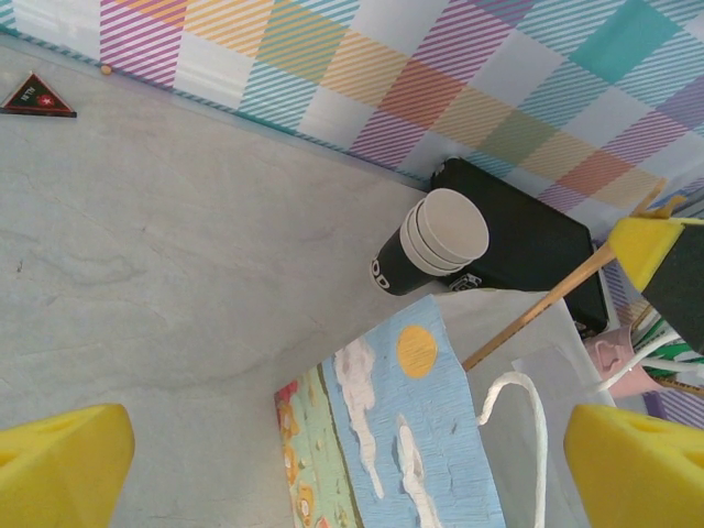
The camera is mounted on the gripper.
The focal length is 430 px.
**Question:** L/R offset to the stacked cups seen at (424, 248) from the tips?
**Answer:** 8.3 centimeters right

**Question:** Estimate the camera's range to the stacked cups seen at (424, 248).
**Answer:** 46.1 centimeters

